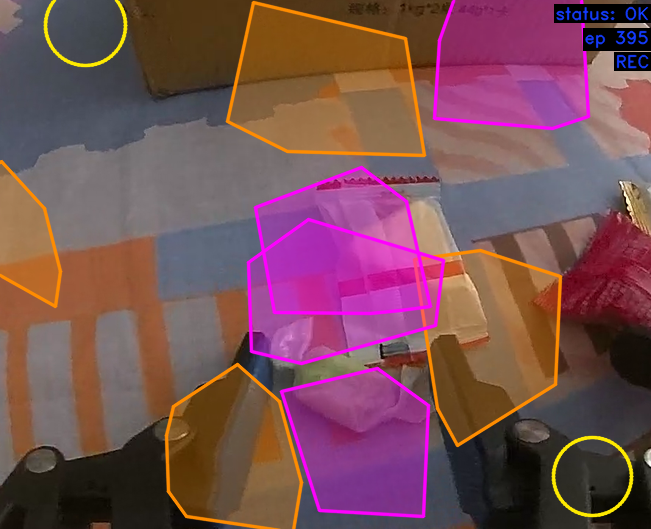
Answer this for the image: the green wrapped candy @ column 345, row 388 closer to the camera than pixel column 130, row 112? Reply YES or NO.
YES.

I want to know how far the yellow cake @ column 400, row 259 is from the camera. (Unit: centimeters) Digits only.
13.3

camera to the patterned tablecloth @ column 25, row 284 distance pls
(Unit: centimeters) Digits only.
13.2

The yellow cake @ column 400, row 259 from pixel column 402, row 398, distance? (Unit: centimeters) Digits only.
4.1

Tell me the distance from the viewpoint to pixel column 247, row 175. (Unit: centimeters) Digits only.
15.5

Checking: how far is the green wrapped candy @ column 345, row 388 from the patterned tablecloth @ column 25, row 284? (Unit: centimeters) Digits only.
11.3

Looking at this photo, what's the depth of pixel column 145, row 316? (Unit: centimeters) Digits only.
13.1

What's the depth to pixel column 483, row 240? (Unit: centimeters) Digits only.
14.9

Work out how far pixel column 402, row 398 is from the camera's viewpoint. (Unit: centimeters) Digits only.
12.3

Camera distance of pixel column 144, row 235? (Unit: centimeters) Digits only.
14.3

